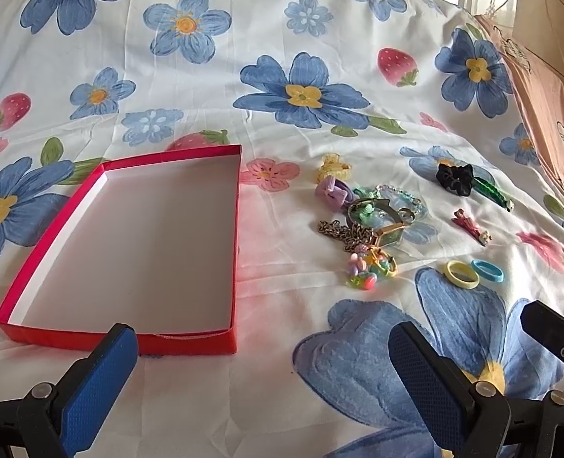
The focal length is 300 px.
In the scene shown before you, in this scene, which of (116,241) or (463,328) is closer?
(463,328)

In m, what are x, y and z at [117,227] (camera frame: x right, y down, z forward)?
(-0.182, -0.003, 0.303)

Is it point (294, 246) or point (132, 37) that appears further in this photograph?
point (132, 37)

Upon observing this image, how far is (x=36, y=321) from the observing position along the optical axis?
0.640ft

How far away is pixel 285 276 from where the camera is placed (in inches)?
9.76

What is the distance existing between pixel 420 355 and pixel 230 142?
0.41 metres

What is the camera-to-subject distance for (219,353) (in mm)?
183

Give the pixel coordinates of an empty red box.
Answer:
(141, 335)

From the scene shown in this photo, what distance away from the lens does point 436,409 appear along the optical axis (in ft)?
0.23

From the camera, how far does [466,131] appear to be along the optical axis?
2.152 ft

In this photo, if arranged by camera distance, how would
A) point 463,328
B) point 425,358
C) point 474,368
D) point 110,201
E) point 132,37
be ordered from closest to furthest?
point 425,358, point 474,368, point 463,328, point 110,201, point 132,37

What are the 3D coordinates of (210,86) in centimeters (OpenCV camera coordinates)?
(-14.5, -29.7, 57.1)

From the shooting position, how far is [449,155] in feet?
1.68

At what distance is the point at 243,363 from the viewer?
0.591 ft

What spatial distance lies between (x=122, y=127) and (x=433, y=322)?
0.54 m

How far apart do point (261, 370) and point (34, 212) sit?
0.36 meters

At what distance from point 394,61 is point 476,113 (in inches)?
10.23

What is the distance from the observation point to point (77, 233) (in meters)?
0.29
